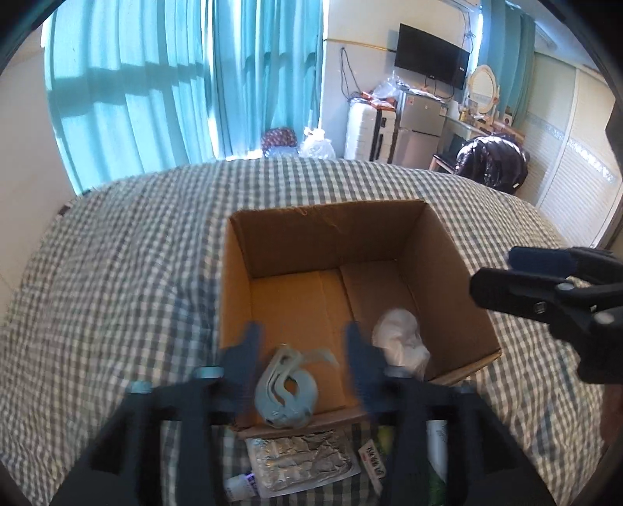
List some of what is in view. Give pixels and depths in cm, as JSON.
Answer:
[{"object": "cardboard box", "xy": [456, 280], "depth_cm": 20.2}]

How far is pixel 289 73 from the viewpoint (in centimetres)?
151.4

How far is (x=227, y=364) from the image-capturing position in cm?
8.6

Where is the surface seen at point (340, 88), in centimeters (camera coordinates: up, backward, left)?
(143.5, -153.1, -30.8)

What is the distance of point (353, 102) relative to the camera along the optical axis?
1.496 meters

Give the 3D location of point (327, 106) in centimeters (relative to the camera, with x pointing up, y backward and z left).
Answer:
(131.5, -165.2, -20.4)

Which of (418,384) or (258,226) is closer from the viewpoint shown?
(418,384)

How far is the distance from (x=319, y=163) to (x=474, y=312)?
15.06 inches

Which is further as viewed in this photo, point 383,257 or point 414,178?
point 414,178

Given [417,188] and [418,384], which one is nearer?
[418,384]

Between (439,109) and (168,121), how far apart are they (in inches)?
71.88

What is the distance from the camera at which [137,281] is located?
0.894 feet

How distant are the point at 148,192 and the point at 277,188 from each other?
0.279m

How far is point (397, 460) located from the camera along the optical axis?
0.041 meters

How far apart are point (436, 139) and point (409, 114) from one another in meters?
0.339

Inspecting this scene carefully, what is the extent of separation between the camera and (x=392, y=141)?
151.6 cm

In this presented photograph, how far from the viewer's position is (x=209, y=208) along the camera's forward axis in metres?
0.366

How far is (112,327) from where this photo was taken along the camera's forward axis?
227mm
